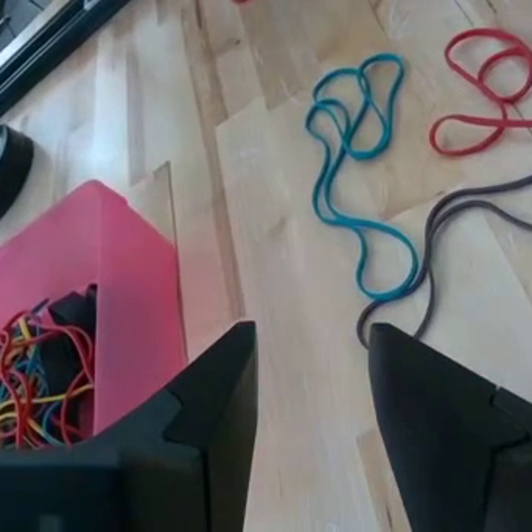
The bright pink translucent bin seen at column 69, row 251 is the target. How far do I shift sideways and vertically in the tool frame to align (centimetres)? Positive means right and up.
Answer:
(-14.7, -5.8)
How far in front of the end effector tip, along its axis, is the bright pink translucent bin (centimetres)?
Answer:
22.6
